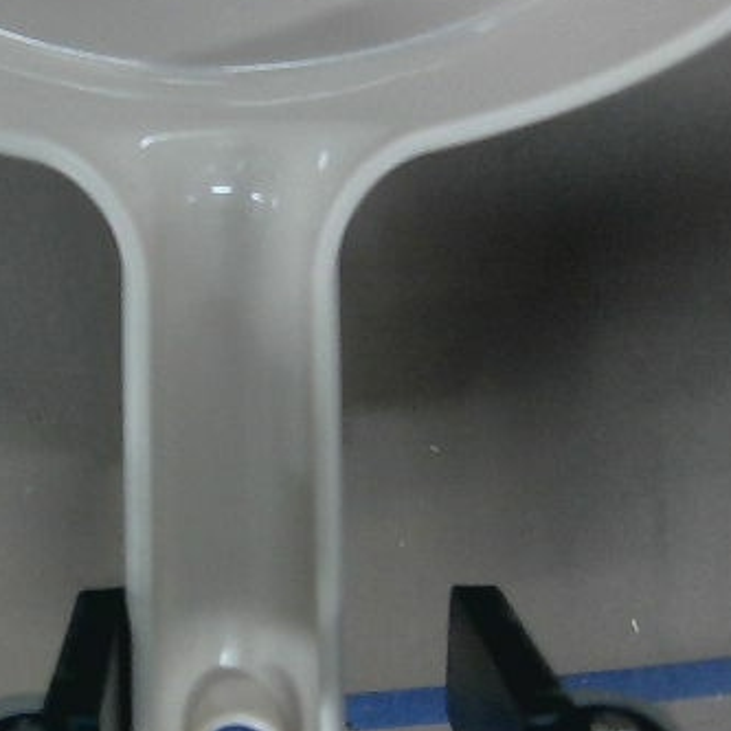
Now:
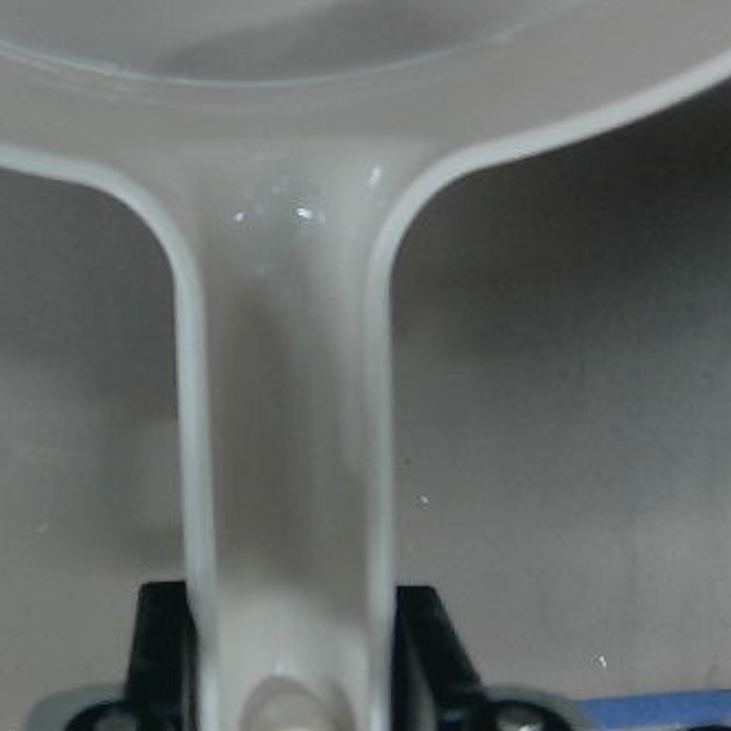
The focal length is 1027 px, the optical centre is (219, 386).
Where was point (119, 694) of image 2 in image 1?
on the gripper
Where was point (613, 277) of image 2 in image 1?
[623, 199]
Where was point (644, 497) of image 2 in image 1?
[670, 440]
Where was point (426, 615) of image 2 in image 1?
on the gripper
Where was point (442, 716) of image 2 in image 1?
on the gripper
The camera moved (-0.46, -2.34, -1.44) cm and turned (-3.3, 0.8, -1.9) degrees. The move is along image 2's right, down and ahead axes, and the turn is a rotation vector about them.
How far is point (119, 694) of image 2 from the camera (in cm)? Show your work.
Same point in image 1: it moves with the camera, so can't triangulate
Depth by eye ~ 12.1 cm
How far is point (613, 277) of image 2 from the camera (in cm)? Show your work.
Same point in image 1: (623, 199)
Lens distortion: small
Without the rotation = (623, 199) rotated by (3.3, -0.8, 1.9) degrees = (618, 152)
Shift in y = 152 - 277 = -125 px
Pixels from centre = 152 - 386 = -234 px
Depth = (focal length * move down - pixels from centre * move ahead) / shift = (1027 * (-2.34) - (-234) * (-1.44)) / (-125) = (-2403.18 - 336.96) / (-125) = -2740.14 / (-125) = 21.9 cm
